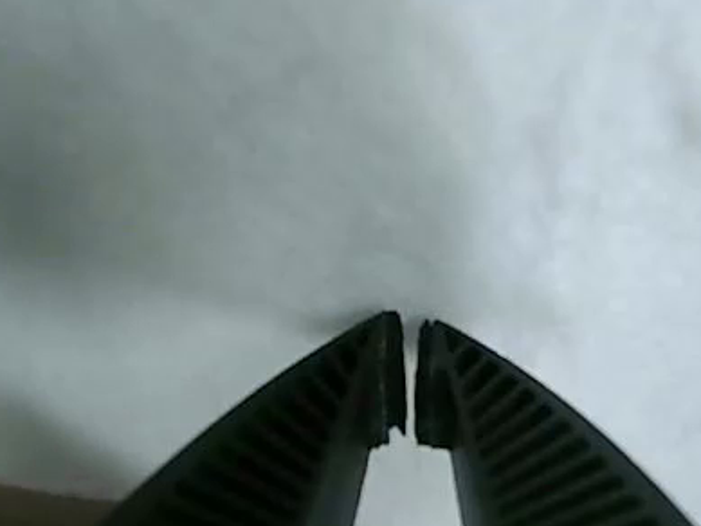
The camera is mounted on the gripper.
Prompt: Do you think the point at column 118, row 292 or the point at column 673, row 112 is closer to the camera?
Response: point at column 673, row 112

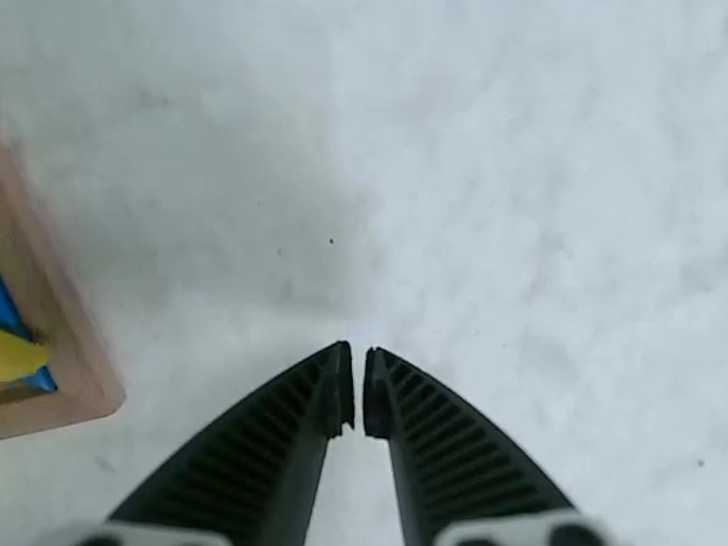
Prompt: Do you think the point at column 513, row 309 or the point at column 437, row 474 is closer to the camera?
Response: point at column 437, row 474

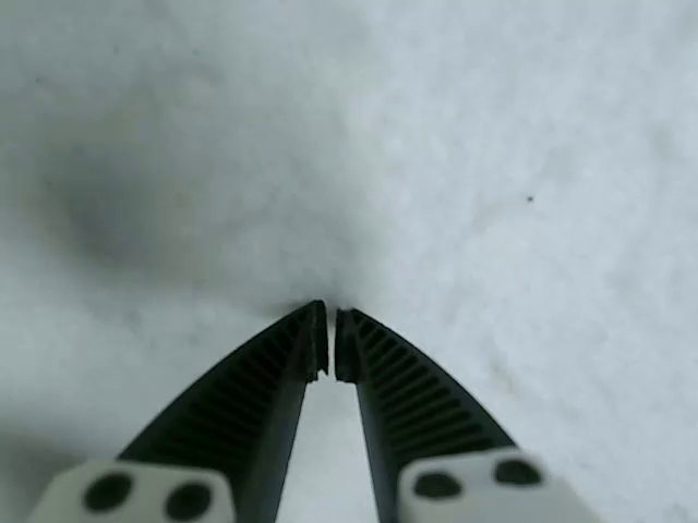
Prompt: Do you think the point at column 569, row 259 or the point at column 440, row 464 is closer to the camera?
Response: point at column 440, row 464

